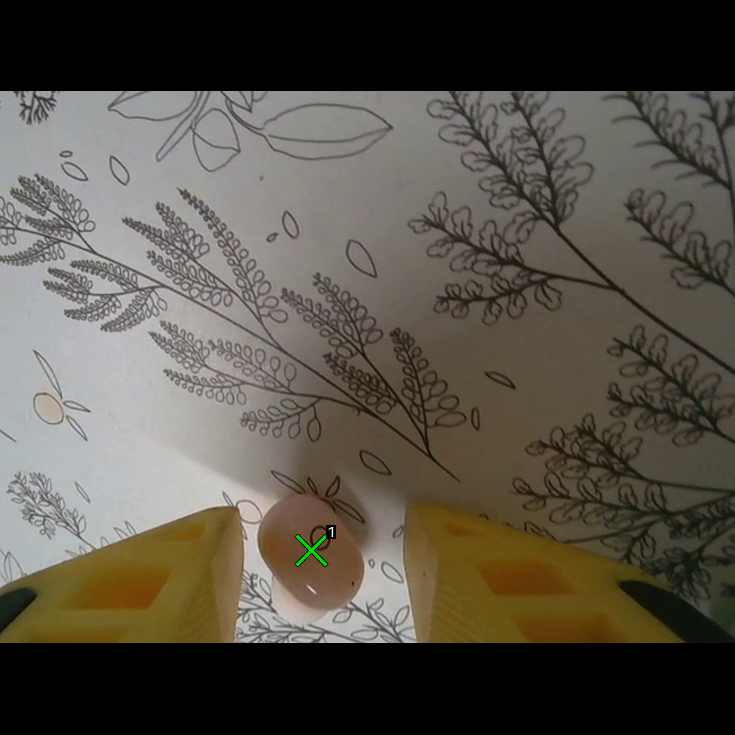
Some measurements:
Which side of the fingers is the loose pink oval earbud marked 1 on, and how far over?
About 0.1 inches to the left, I think.
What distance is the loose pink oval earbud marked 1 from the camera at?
Around 3.7 inches.
